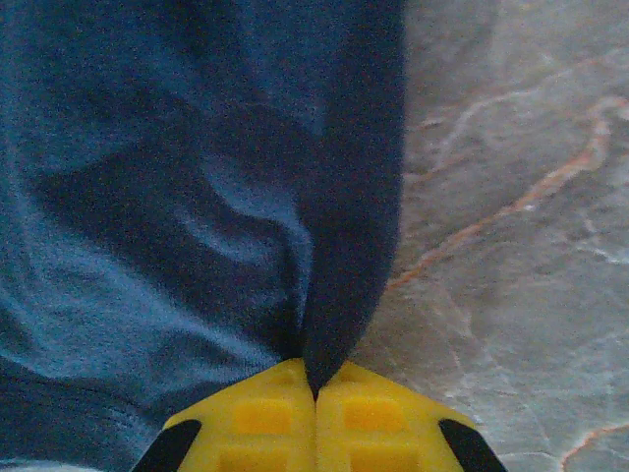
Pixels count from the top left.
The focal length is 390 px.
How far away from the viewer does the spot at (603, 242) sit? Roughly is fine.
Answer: 3 in
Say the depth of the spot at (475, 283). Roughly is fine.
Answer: 3 in
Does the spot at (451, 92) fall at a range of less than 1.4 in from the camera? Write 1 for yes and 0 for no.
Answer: 0
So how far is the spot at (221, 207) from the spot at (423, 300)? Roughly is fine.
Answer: 2 in
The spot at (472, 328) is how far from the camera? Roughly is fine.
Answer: 3 in
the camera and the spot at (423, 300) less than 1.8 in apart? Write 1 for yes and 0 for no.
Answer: 0
